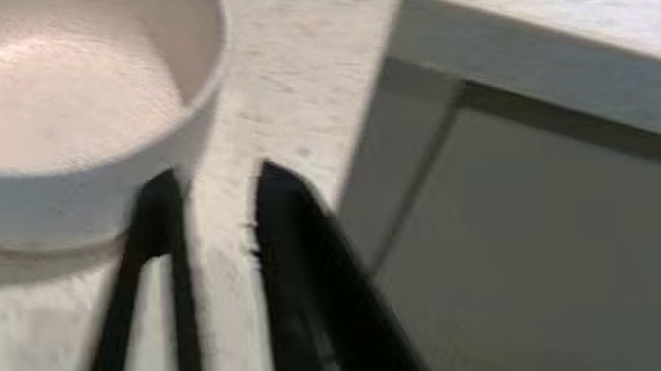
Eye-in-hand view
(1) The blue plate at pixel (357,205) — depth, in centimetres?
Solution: I don't see the blue plate anywhere in the frame.
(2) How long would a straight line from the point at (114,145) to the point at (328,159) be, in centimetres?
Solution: That's roughly 7.8 cm.
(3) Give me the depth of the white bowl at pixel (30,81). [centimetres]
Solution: 28.1 cm from the camera.
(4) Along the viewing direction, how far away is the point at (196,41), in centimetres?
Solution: The depth is 27.5 cm.
